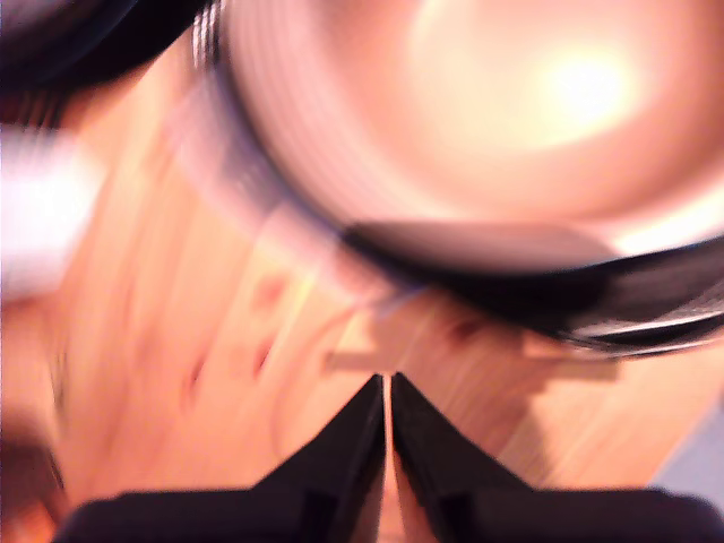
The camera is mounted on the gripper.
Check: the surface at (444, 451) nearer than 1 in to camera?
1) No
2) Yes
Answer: 1) No
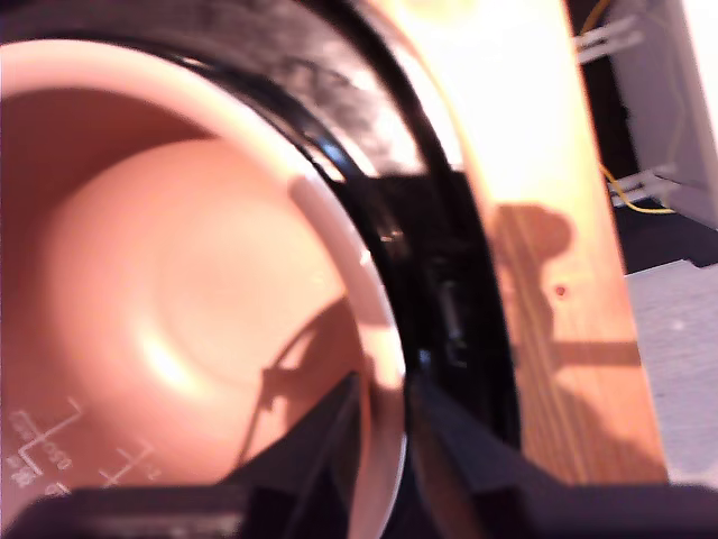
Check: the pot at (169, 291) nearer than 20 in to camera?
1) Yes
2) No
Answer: 1) Yes
